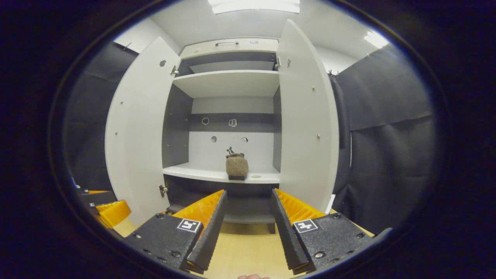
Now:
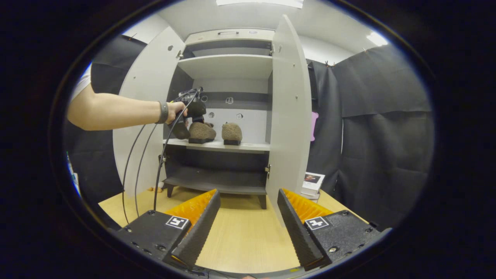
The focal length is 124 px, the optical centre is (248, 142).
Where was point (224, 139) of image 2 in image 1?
[229, 175]
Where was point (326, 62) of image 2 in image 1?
[330, 72]
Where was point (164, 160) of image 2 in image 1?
[166, 189]
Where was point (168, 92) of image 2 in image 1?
[165, 114]
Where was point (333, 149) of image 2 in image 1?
[342, 165]
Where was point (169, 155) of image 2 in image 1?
[171, 184]
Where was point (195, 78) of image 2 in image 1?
[194, 97]
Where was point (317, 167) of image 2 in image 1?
hidden
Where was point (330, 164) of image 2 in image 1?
[340, 179]
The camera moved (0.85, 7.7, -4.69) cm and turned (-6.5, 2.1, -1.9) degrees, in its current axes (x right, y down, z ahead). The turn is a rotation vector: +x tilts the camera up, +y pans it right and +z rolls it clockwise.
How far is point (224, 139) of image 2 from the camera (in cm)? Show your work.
Match in image 1: (229, 175)
Lens distortion: too large to triangulate
Estimated depth ≈ 42.7 cm
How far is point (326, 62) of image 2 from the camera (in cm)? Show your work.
Match in image 1: (330, 72)
Lens distortion: too large to triangulate
Estimated depth ≈ 84.1 cm
